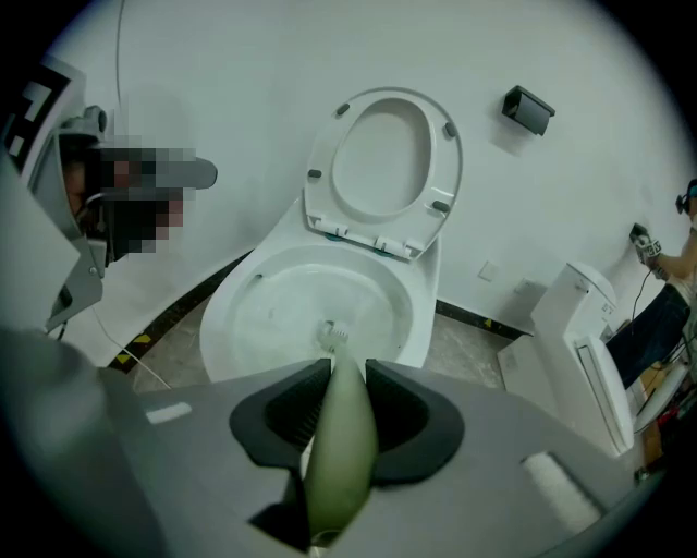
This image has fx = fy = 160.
camera-to-pixel (500, 293) distance ... 65.7 centimeters
camera-to-pixel (279, 162) distance ... 70.4 centimeters
camera-to-pixel (393, 180) distance ... 34.0 centimeters
camera-to-pixel (298, 267) distance ... 39.9 centimeters
camera-to-pixel (282, 253) distance ... 35.0 centimeters
